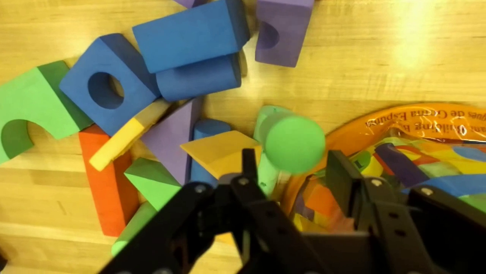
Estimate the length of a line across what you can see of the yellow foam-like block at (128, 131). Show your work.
Actual span: about 1.6 cm
Edges: (123, 126), (136, 139)
Span in the image = sqrt((136 - 123)^2 + (139 - 126)^2) = 18 px
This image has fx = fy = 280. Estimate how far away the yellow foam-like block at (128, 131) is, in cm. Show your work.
Depth = focal length * actual span / span in the image = 280 * 1.6 / 18 = 24.9 cm
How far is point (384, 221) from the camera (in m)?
0.093
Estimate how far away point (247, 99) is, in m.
0.295
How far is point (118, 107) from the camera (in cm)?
28.1
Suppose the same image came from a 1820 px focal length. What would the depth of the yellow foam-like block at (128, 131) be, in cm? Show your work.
Depth = focal length * actual span / span in the image = 1820 * 1.6 / 18 = 161.8 cm
